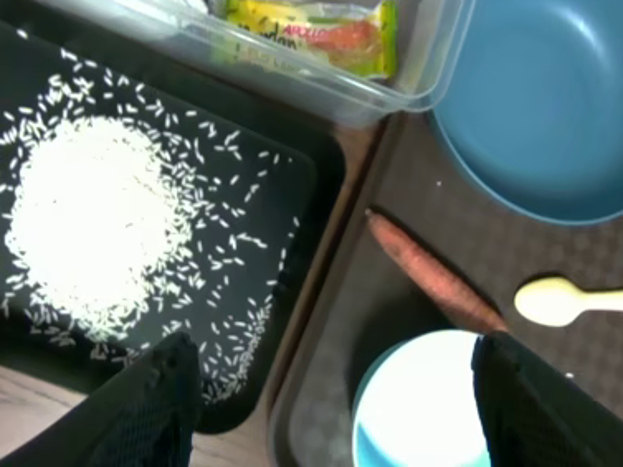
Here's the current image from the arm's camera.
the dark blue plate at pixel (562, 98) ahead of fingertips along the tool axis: 33.5cm.
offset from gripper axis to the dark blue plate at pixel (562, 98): Right: 18.2cm, then down: 6.2cm.
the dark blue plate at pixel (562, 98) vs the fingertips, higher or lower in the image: Higher.
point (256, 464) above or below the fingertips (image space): Below.
